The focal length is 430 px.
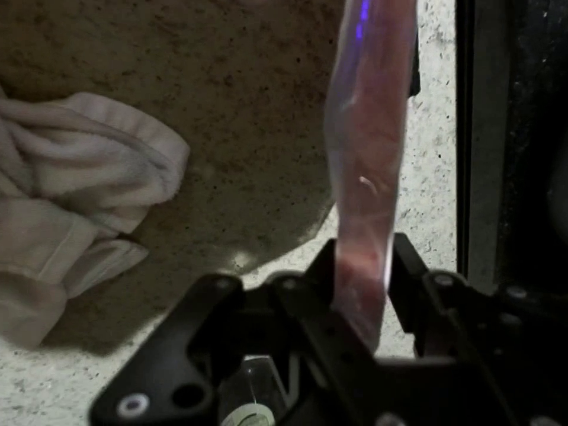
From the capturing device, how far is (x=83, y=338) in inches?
13.08

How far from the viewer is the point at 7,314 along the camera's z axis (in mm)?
276

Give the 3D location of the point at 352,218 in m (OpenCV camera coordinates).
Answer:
(0.023, 0.002, 0.147)

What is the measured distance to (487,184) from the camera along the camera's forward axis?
33.9 centimetres

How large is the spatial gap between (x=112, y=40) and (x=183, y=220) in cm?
12.3

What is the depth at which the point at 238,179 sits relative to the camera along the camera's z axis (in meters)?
0.29

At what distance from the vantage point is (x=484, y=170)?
0.34 meters

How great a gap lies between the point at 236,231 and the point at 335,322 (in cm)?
22.6

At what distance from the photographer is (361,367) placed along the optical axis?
8.5 centimetres

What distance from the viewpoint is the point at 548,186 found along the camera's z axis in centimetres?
31.6

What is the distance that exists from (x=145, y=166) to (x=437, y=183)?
0.24 m

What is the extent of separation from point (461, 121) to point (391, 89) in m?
0.23

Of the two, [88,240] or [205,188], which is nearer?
[88,240]

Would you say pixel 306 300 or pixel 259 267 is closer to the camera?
pixel 306 300

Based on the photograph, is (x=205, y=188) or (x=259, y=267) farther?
(x=259, y=267)

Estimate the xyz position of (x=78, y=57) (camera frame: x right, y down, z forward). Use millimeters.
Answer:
(-105, -80, 222)

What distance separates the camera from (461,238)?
0.42 meters
